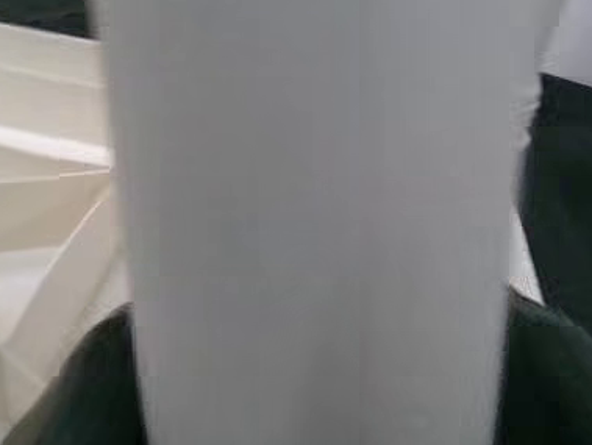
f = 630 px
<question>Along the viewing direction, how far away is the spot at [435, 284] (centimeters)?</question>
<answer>Approximately 5.6 centimeters</answer>
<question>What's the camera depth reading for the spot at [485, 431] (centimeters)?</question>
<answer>Approximately 6.3 centimeters</answer>
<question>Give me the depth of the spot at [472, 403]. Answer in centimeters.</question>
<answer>Approximately 6.0 centimeters</answer>
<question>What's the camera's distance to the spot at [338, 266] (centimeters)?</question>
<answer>Approximately 5.4 centimeters</answer>
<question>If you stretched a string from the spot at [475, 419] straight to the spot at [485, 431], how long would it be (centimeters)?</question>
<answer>Approximately 0.3 centimeters</answer>
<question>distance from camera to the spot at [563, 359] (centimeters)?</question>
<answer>Approximately 6.8 centimeters</answer>
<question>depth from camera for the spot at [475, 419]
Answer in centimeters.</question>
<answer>Approximately 6.1 centimeters</answer>
